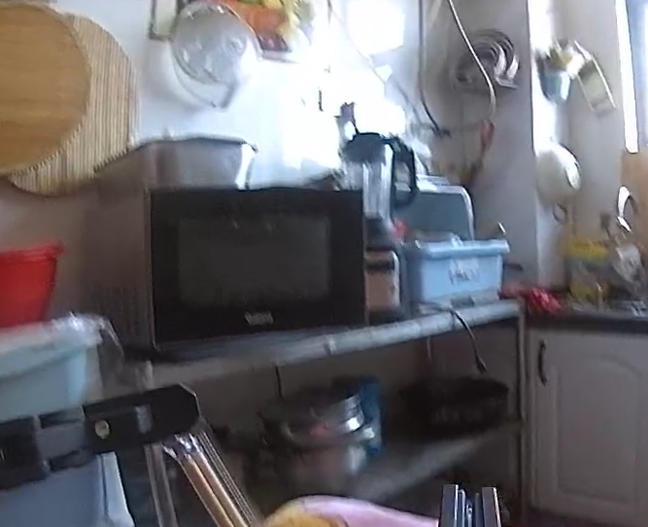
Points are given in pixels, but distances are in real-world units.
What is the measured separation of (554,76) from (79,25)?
1.594 metres

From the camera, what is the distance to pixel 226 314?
100.6 cm

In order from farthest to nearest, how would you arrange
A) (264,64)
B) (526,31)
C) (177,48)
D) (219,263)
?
(526,31), (264,64), (177,48), (219,263)

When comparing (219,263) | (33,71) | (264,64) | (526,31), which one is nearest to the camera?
(219,263)

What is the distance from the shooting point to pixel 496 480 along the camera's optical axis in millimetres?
1734

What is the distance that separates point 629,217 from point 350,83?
3.215ft

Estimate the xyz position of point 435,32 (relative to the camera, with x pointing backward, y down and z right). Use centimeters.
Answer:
(-197.4, -82.2, 35.2)

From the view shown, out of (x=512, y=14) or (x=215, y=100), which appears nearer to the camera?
(x=215, y=100)

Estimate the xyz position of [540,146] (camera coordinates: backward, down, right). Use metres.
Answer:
(-1.979, -0.430, 0.739)

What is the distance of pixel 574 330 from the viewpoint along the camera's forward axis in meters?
1.589

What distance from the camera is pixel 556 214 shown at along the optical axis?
2059 millimetres

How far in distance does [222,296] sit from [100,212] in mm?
346

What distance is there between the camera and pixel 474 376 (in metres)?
1.856

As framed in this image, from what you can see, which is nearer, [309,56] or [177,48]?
[177,48]

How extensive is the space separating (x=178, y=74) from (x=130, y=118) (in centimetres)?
18.4

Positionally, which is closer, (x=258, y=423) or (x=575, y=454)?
(x=258, y=423)

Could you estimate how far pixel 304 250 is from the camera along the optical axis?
106.3 centimetres

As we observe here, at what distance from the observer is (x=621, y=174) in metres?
1.989

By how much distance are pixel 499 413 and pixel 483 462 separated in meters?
0.231

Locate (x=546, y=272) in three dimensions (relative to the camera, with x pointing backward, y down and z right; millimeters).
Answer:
(-1994, 22, 775)

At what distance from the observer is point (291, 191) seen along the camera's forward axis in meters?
1.052

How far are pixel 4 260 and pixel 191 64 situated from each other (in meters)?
0.756

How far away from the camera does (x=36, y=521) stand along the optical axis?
2.665ft
